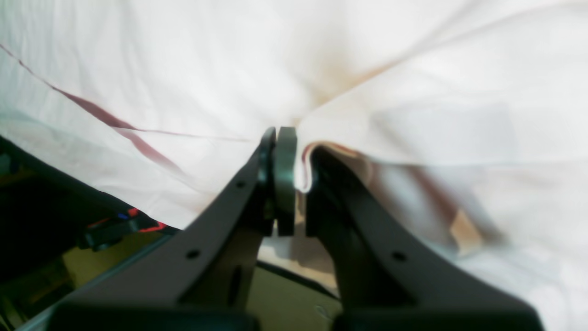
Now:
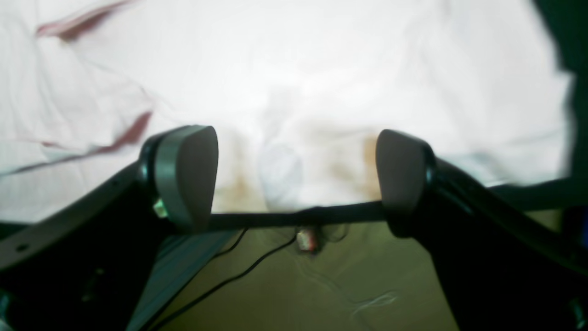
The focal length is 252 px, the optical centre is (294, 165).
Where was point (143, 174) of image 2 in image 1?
on the gripper
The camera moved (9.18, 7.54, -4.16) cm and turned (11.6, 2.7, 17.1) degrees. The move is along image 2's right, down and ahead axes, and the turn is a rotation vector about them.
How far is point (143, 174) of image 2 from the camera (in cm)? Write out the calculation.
Same point in image 1: it moves with the camera, so can't triangulate
Depth by eye ≈ 6.7 cm
